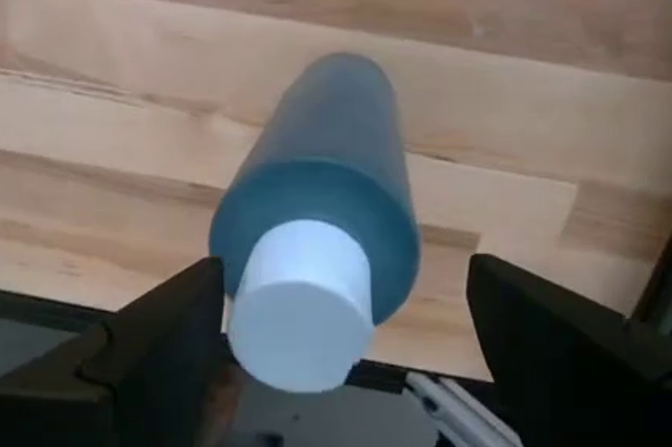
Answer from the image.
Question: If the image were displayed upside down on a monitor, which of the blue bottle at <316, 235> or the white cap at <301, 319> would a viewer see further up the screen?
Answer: The white cap

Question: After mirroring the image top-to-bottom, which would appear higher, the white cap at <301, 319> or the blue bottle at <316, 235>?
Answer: The white cap

